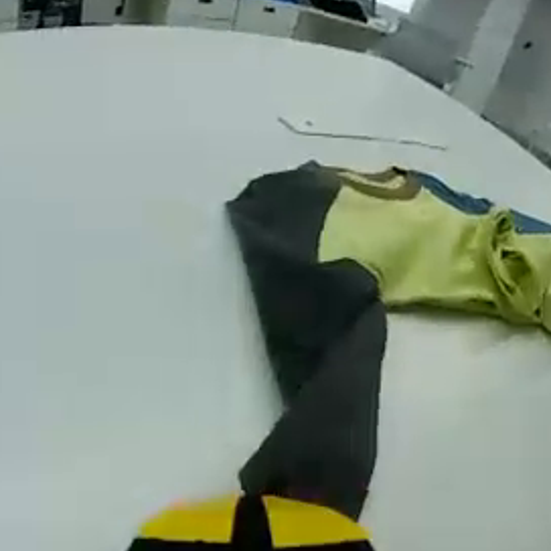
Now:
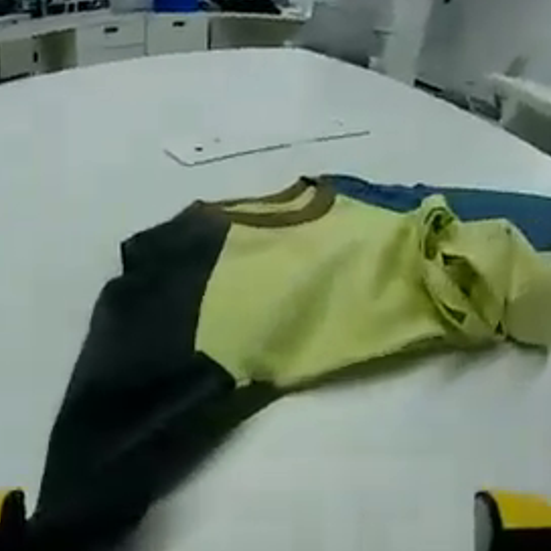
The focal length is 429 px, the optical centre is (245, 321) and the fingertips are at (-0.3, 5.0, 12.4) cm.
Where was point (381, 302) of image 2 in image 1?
[455, 267]
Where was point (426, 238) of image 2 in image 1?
[493, 231]
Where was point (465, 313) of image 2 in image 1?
[516, 289]
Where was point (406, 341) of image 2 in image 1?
[470, 296]
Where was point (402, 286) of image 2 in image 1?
[470, 261]
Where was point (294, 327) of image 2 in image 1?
[393, 264]
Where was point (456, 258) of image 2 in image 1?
[513, 253]
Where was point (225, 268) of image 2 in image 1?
[337, 215]
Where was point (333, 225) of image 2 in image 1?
[419, 207]
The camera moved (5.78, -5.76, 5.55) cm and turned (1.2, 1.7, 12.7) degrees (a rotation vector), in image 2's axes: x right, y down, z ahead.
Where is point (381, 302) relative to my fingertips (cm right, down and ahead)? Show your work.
In image 1: (455, 267)
Lens distortion: too large to triangulate
Depth by eye ~ 25.2 cm
Right of the camera ~ 8.3 cm
Down from the camera ~ -1.1 cm
From the fingertips = (right, down, depth) - fingertips = (8.3, -1.1, 25.2) - (-0.3, 5.0, 12.4) = (8.6, -6.1, 12.8) cm
Between the fingers? no
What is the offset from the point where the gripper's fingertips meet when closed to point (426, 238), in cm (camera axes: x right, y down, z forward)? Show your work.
In image 1: (493, 231)
Lens distortion: too large to triangulate
Depth by eye ~ 28.3 cm
Right of the camera ~ 13.0 cm
Down from the camera ~ -5.9 cm
From the fingertips = (right, down, depth) - fingertips = (13.0, -5.9, 28.3) - (-0.3, 5.0, 12.4) = (13.3, -10.9, 15.9) cm
Between the fingers? no
